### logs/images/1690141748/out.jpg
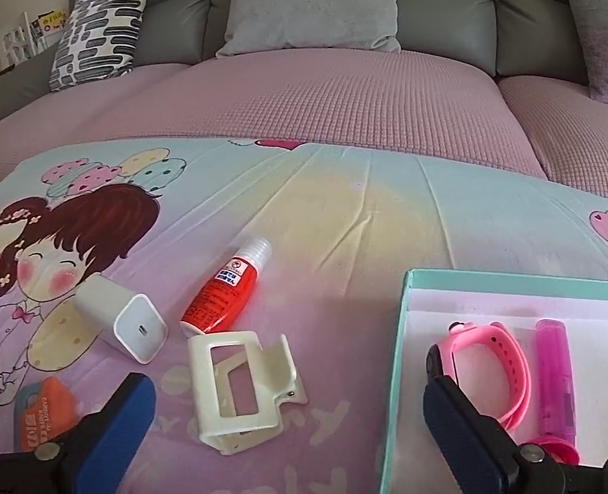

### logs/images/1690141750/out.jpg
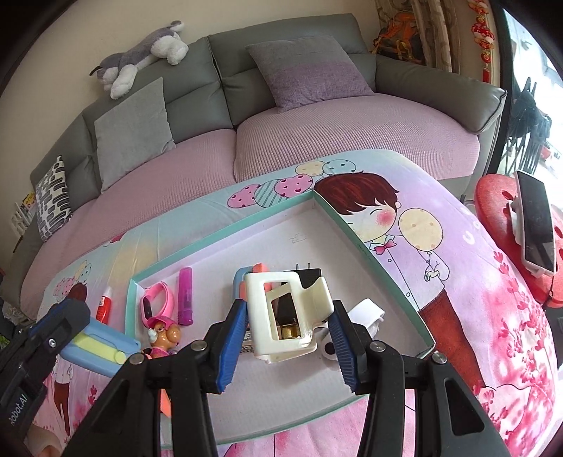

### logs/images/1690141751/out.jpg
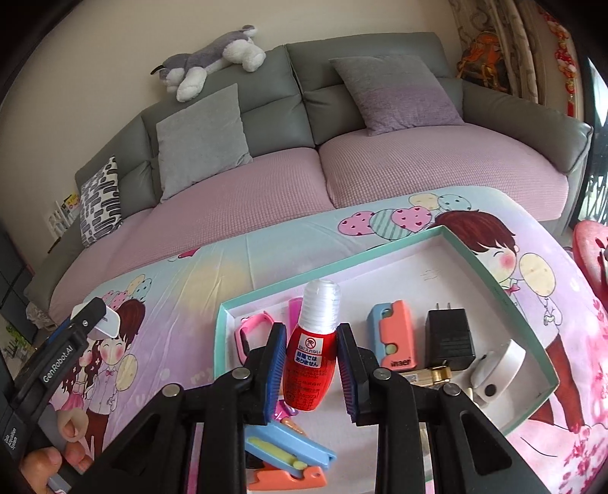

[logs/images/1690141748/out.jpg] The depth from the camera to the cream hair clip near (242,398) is 13.9 cm.
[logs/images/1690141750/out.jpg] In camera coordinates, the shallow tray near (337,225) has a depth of 24.5 cm.
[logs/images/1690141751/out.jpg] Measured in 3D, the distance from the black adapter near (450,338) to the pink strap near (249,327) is 20.5 cm.
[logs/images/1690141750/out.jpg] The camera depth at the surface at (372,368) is 6.9 cm.
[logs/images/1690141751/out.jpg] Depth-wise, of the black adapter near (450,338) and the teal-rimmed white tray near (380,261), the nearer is the black adapter.
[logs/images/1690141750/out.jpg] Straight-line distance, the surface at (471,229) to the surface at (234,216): 34.3 cm.
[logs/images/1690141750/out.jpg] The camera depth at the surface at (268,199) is 33.0 cm.
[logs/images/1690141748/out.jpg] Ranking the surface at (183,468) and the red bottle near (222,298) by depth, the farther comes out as the red bottle near (222,298).
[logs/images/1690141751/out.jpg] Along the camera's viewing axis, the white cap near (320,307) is 11.4 cm out.
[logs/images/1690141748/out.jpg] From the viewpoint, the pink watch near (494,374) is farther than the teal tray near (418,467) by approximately 2.6 cm.
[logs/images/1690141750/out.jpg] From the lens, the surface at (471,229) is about 20.5 cm away.
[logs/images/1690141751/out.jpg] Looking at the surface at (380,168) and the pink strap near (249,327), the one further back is the surface at (380,168).
